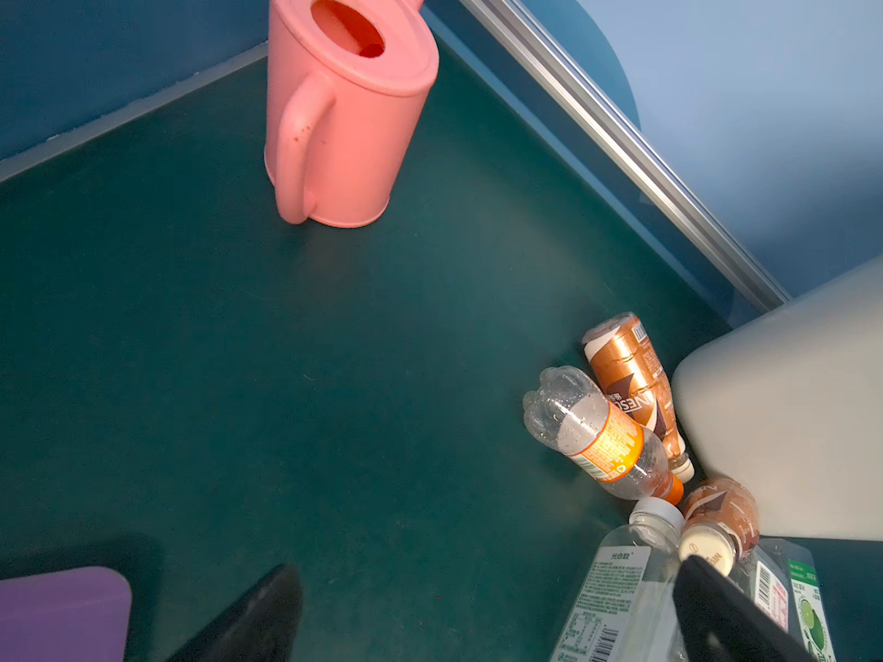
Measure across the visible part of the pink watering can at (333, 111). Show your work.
True span ≈ 9.3 cm
Edge pixels: (267, 109), (419, 115)
Span in pixels = √((419 − 267)² + (115 − 109)²) = 152 px
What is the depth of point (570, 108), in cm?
41.0
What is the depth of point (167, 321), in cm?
21.6
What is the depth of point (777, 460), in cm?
34.1
